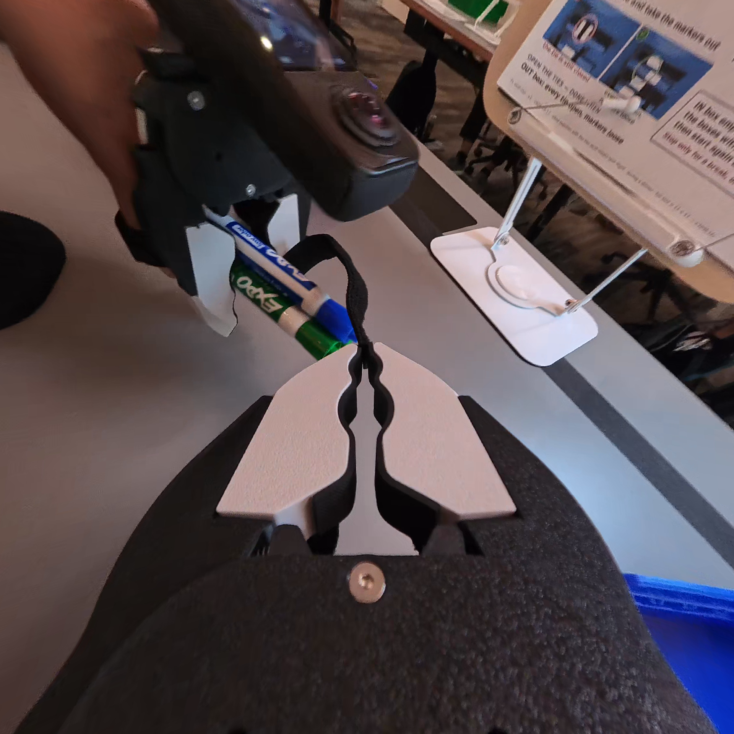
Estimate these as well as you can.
1. What's the camera's distance to the point at (130, 141) in millimetres?
It's roughly 137mm from the lens.
2. What's the camera's distance to the point at (22, 312) in millimetres?
It's roughly 236mm from the lens.
3. What's the camera's distance to the point at (64, 376) in millimetres?
It's roughly 226mm from the lens.
4. What's the camera's distance to the point at (609, 260) in millimetres?
It's roughly 2091mm from the lens.
5. What's the camera's distance to the point at (557, 255) in millimetres?
It's roughly 2015mm from the lens.
6. What's the camera's distance to the point at (244, 225) in millimetres?
It's roughly 203mm from the lens.
7. Depth estimate for the point at (675, 246), please. Give it in millimetres.
241mm.
8. What's the as-the-crow-flies distance from the point at (130, 141) to the point at (609, 260) in millimetres?
I get 2698mm.
